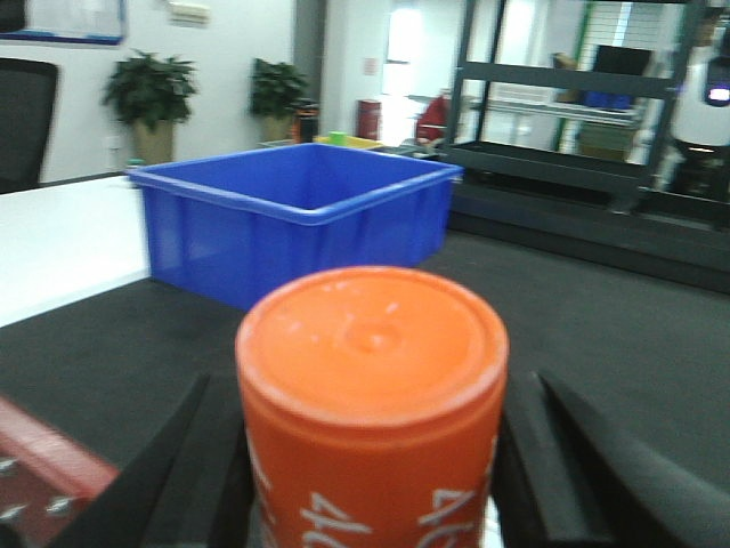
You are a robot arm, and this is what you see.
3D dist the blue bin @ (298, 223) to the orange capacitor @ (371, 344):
587 mm
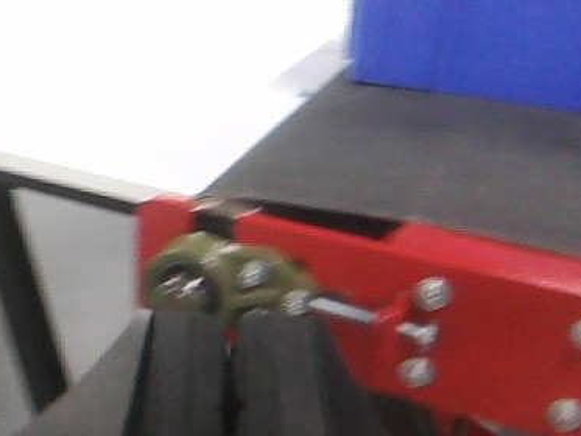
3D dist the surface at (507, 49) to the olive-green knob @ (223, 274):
387 mm
